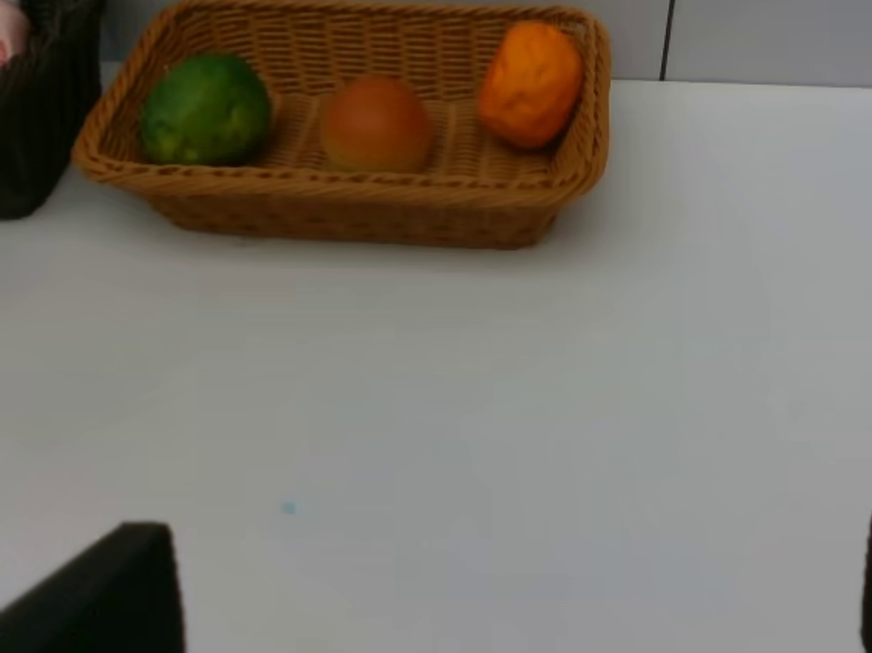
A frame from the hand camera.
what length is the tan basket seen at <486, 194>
approx. 11.8 in
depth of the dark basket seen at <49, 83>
approx. 22.1 in
